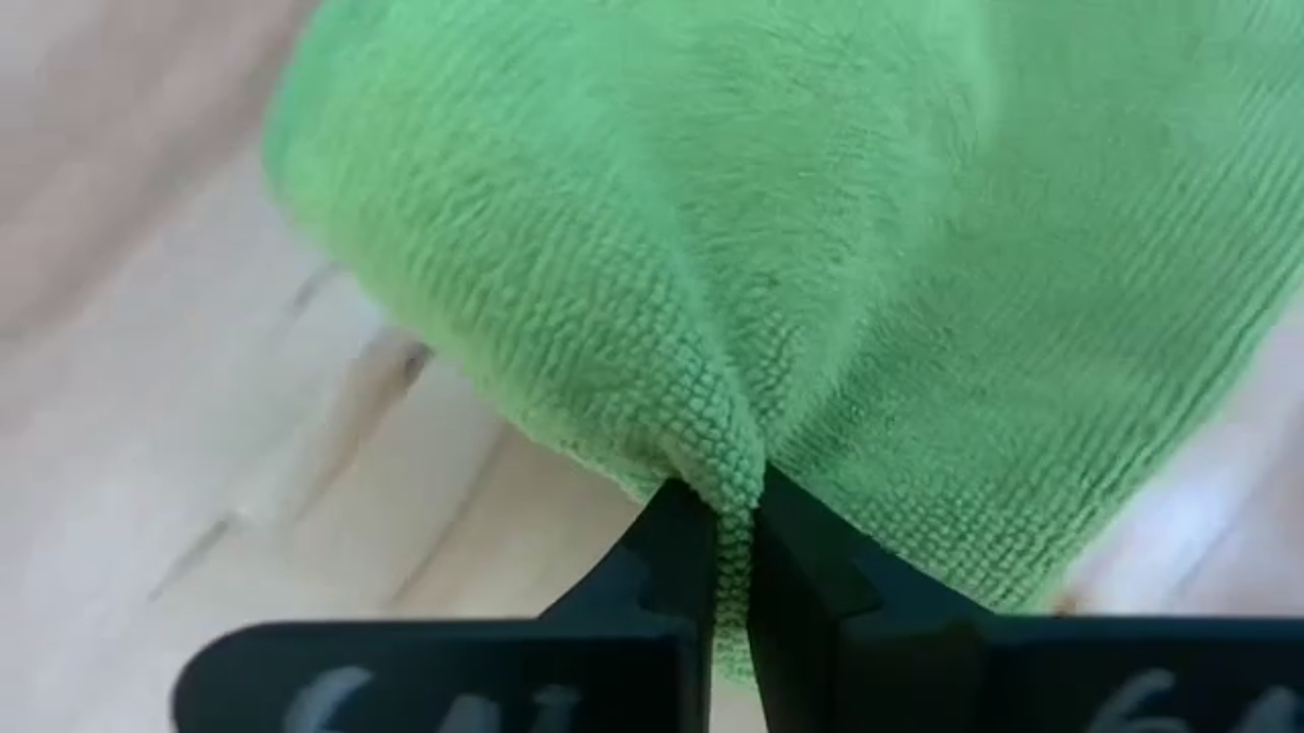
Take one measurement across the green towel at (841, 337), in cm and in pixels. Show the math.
Physical size ≈ 15.9 cm
Edge pixels: (426, 337), (1258, 337)
Apparent size = 1258 - 426 = 832 px
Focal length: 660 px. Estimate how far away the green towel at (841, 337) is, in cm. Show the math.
Depth = focal length · physical size / apparent size = 660 · 15.9 / 832 = 12.6 cm
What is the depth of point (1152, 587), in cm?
16.6
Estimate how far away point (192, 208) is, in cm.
11.3
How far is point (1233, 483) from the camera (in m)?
0.17
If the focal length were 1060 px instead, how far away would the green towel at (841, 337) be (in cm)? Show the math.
Depth = focal length · physical size / apparent size = 1060 · 15.9 / 832 = 20.3 cm
